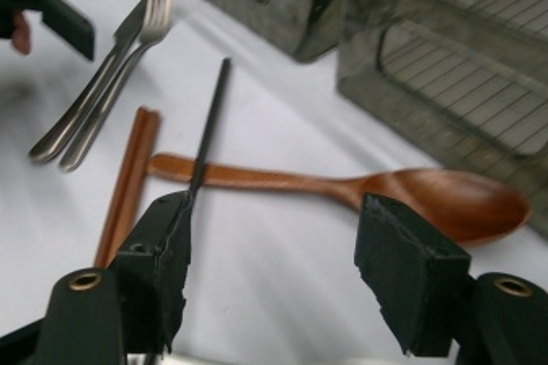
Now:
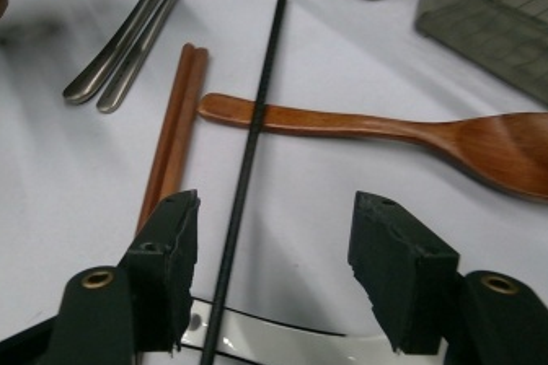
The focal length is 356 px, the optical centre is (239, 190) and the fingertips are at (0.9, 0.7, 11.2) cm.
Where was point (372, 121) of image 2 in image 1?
[294, 177]
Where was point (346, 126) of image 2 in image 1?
[273, 181]
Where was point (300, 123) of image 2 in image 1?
[235, 178]
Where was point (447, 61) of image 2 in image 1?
[362, 119]
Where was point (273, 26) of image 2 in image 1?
[217, 89]
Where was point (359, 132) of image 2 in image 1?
[284, 187]
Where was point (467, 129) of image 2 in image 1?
[370, 184]
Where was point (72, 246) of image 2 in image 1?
[31, 298]
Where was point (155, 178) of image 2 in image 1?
[107, 233]
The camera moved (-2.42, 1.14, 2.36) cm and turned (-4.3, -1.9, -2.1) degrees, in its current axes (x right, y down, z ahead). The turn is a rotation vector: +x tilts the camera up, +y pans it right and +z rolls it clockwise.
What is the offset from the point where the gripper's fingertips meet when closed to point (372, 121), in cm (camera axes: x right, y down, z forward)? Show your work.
Match in image 1: (294, 177)
Lens distortion: small
Without the rotation = (294, 177) rotated by (4.3, 1.9, 2.1) degrees = (307, 152)
Parallax in x = 307 − 372 = -65 px
Pixels from centre = 307 − 239 = 68 px
Depth = (focal length × move right − pixels from centre × move ahead) / parallax = (356 × (-2.42) − 68 × 2.36) / (-65) = (-861.52 − 160.48) / (-65) = -1022 / (-65) = 15.7 cm
Right of the camera = (x − centre x) × depth / focal length = (372 − 239) × 15.7 / 356 = 5.9 cm
Down from the camera = (y − centre y) × depth / focal length = (121 − 190) × 15.7 / 356 = -3.0 cm
Offset = (right, down, depth) − fingertips = (5.9, -3.0, 15.7) − (0.9, 0.7, 11.2) = (5.0, -3.7, 4.5) cm
If I closed now, would that point be between the fingertips? no
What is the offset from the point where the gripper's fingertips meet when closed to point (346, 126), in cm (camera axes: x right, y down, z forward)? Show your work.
Match in image 1: (273, 181)
Lens distortion: small
Without the rotation = (273, 181) rotated by (4.3, 1.9, 2.1) degrees = (286, 156)
Parallax in x = 286 − 346 = -60 px
Pixels from centre = 286 − 239 = 47 px
Depth = (focal length × move right − pixels from centre × move ahead) / parallax = (356 × (-2.42) − 47 × 2.36) / (-60) = (-861.52 − 110.92) / (-60) = -972.44 / (-60) = 16.2 cm
Right of the camera = (x − centre x) × depth / focal length = (346 − 239) × 16.2 / 356 = 4.9 cm
Down from the camera = (y − centre y) × depth / focal length = (126 − 190) × 16.2 / 356 = -2.9 cm
Offset = (right, down, depth) − fingertips = (4.9, -2.9, 16.2) − (0.9, 0.7, 11.2) = (4.0, -3.6, 5.0) cm
If I closed now, would that point be between the fingertips? no
